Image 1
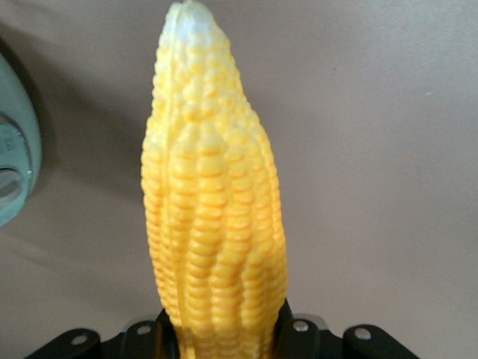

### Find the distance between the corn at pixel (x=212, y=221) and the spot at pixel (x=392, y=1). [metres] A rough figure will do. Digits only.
0.24

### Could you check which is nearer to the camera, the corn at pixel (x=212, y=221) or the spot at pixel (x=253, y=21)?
corn at pixel (x=212, y=221)

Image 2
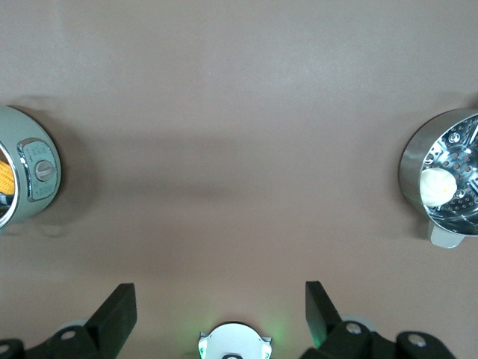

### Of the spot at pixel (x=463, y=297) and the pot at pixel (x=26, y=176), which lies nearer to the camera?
pot at pixel (x=26, y=176)

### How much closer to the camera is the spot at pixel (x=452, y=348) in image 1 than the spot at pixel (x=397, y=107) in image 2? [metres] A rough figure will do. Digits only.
0.17

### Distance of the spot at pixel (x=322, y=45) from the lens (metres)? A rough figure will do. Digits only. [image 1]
0.28

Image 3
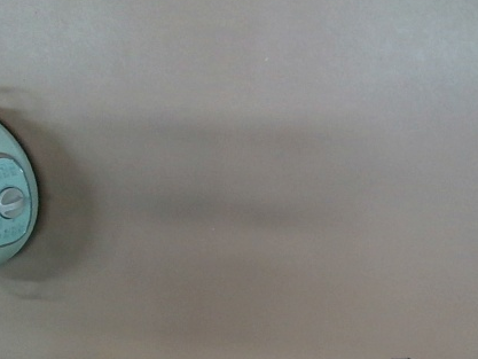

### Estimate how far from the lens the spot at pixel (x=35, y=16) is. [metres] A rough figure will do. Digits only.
0.63

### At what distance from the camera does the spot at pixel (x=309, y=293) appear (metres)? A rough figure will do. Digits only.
0.62

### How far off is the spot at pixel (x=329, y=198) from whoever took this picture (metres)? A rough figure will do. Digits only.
0.58

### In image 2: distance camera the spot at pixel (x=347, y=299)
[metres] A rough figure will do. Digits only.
0.69

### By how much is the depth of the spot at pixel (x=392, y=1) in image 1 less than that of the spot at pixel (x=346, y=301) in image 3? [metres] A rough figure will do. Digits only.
0.35

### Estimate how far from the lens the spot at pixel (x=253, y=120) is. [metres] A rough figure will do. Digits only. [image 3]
0.58

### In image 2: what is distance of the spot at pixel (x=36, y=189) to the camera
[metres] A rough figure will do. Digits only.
0.55

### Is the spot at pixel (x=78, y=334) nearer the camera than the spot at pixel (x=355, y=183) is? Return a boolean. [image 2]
True

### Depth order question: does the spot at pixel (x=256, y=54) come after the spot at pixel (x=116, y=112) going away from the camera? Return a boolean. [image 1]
False

